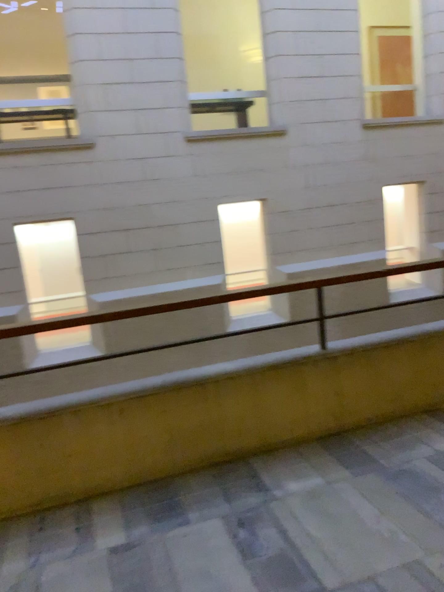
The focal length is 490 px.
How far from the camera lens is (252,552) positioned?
198 cm

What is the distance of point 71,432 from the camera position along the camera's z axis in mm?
2514

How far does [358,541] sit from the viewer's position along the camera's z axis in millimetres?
1983

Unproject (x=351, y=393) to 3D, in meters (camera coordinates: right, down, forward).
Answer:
(0.79, 0.63, 3.00)

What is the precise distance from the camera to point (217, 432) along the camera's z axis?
2762 millimetres

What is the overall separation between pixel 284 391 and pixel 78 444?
116 centimetres

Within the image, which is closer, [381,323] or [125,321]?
[125,321]

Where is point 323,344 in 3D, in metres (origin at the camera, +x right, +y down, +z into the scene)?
(0.63, 0.34, 3.01)

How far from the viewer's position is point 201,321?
9.09 feet

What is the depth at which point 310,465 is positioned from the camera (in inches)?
102

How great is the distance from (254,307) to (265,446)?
0.80 meters

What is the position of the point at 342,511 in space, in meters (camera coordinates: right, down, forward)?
(0.53, 0.98, 2.17)

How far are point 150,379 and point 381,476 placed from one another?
1.26m

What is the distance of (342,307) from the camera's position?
3.06 meters

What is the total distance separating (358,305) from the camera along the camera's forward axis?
3.09 metres

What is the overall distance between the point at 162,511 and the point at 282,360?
3.40 ft

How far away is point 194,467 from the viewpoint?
2.69m

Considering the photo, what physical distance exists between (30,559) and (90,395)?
30.3 inches

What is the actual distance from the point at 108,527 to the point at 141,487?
326 mm

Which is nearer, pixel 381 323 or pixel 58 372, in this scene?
pixel 58 372
